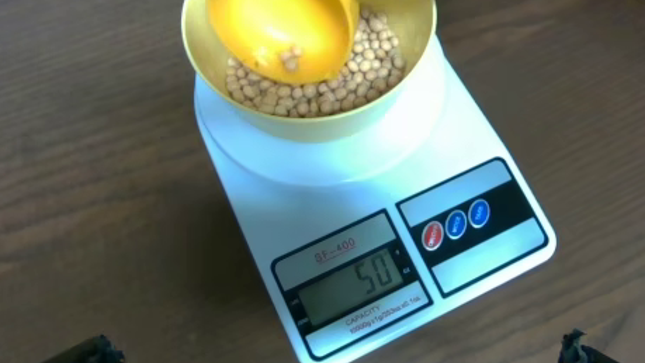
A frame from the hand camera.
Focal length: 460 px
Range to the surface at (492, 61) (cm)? 30.5 cm.
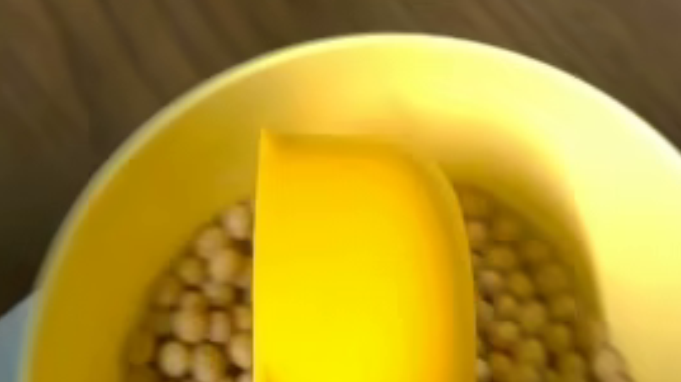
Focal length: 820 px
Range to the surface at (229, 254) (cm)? 16.5 cm.
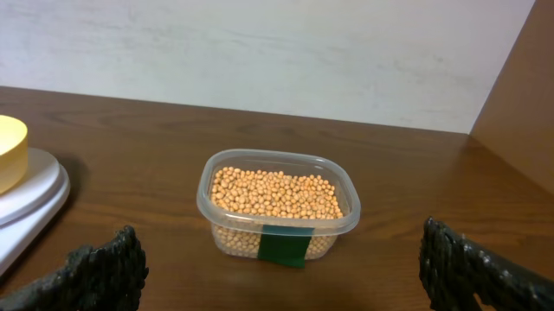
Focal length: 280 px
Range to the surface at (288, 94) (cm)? 60.3 cm.
